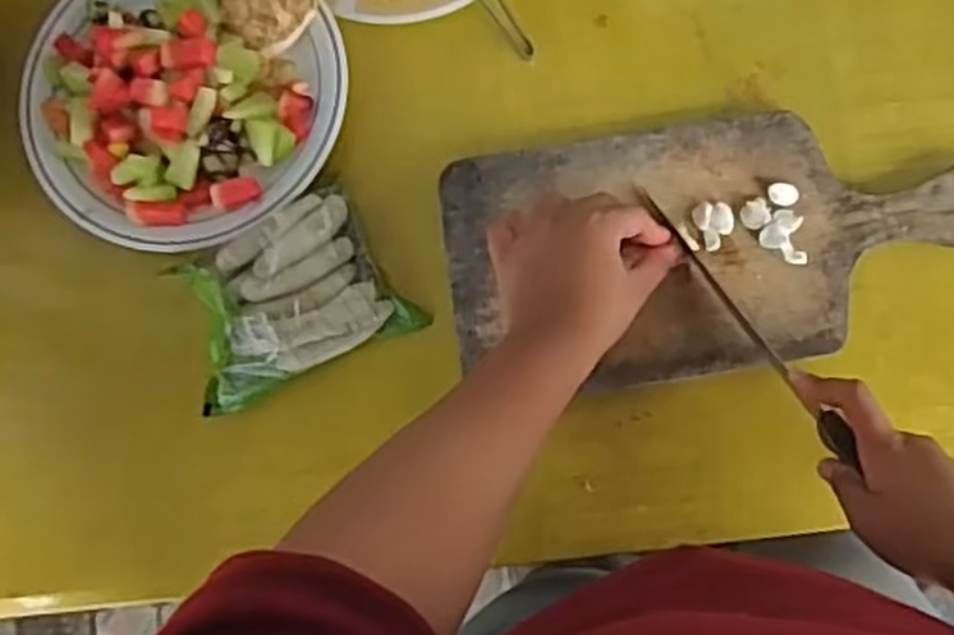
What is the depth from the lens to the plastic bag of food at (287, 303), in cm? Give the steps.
Edges: (202, 415), (425, 313)
Real size across the view ≈ 16.1 cm
Apparent size = √((425 − 202)² + (415 − 313)²) = 245 px
Focal length ≈ 940 px
Depth = focal length × real size / apparent size = 940 × 16.1 / 245 = 61.8 cm
